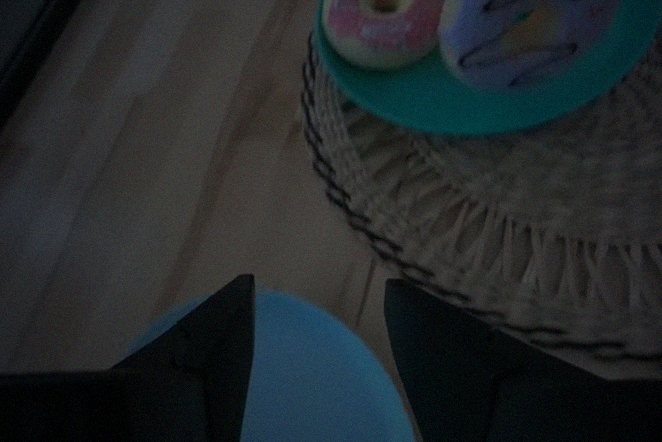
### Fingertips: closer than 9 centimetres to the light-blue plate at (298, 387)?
no

